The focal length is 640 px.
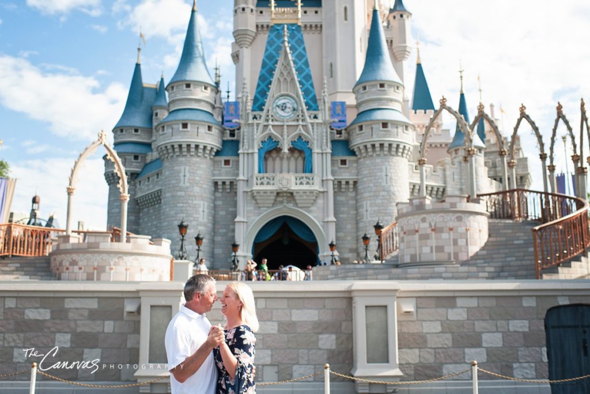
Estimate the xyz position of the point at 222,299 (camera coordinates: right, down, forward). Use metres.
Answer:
(-0.49, 0.69, 4.31)

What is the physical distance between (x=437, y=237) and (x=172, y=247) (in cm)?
1575

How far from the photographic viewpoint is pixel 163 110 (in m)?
35.3

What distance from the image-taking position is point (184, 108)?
30.8 meters

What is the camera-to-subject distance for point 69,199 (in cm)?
1803

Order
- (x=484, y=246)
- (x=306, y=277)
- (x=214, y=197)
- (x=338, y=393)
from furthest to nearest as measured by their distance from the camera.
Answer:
(x=214, y=197) > (x=306, y=277) > (x=484, y=246) > (x=338, y=393)

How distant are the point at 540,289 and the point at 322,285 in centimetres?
300

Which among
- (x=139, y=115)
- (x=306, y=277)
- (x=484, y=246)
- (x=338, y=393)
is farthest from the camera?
(x=139, y=115)

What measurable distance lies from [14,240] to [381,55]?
66.2ft

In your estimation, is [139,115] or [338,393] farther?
[139,115]

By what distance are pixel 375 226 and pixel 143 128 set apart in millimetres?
18154

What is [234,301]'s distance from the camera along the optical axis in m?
4.25

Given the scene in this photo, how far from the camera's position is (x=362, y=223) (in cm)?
2928

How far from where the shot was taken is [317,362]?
862cm

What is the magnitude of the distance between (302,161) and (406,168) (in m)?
5.01

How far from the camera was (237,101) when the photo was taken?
108ft

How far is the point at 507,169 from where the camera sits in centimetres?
3412

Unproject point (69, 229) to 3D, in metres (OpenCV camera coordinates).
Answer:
(-6.15, 0.88, 17.34)

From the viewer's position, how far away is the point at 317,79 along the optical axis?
35.1 m

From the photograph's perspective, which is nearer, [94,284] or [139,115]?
[94,284]

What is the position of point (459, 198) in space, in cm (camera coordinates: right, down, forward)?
(408, 4, 1580)

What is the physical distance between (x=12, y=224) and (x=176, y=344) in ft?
49.7

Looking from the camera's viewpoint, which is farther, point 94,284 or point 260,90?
point 260,90
